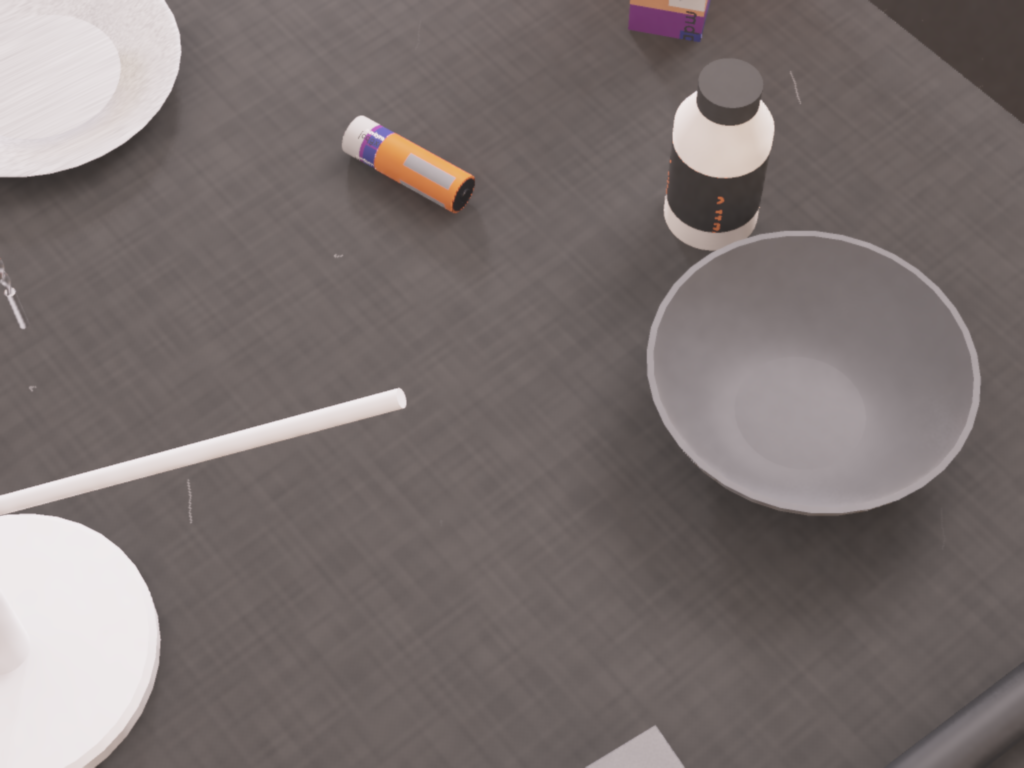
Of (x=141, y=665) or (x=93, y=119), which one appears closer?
(x=141, y=665)

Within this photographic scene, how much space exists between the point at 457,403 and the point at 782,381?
0.511 feet

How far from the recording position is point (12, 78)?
0.94 metres

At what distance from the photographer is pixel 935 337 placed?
822 millimetres

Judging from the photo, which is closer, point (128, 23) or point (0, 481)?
point (0, 481)

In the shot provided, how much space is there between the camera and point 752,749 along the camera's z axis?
752 mm

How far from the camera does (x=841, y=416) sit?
833mm

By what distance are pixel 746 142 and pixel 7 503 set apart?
1.245ft

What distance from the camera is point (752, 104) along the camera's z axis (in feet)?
2.66

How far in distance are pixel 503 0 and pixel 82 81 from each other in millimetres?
233

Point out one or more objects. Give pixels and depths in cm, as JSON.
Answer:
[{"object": "bowl", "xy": [813, 372], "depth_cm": 84.5}, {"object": "battery", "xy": [408, 164], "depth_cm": 89.2}]

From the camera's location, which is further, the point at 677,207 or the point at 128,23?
the point at 128,23

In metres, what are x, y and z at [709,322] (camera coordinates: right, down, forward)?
(0.094, -0.029, 0.840)

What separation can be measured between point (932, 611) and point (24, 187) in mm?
500

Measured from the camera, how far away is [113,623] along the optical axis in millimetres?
768

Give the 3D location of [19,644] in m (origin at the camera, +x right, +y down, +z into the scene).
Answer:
(-0.209, 0.111, 0.749)

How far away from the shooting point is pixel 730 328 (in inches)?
33.33

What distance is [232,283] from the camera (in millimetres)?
878
